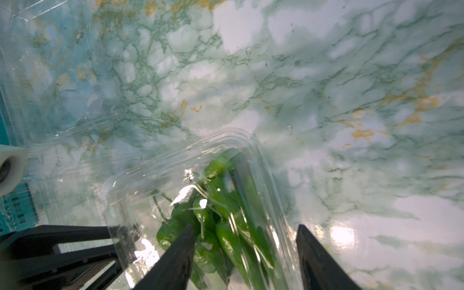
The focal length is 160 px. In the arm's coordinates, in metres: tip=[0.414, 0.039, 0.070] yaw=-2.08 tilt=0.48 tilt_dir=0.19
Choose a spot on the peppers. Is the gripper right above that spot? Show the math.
Peppers: at (220, 220)
Spot straight below the gripper: (260, 194)
Gap right in the picture ≈ -0.024 m
Gap up in the picture ≈ -0.010 m
Picture right, in the arm's axes = (cos(yaw), sin(yaw)) = (cos(-2.08), sin(-2.08)) = (-0.487, -0.873)
Picture up, in the arm's axes = (-sin(yaw), cos(yaw)) = (0.873, -0.487)
Move = gap right × picture right + gap up × picture up = -0.024 × (-0.487, -0.873) + (-0.010) × (0.873, -0.487) = (0.003, 0.026) m
Target = tip + move = (0.414, 0.039) + (0.003, 0.026) = (0.417, 0.065) m
Length of the move = √(0.003² + 0.026²) = 0.026 m
Lined up (within 0.02 m)? 0.026 ≥ 0.02, so no
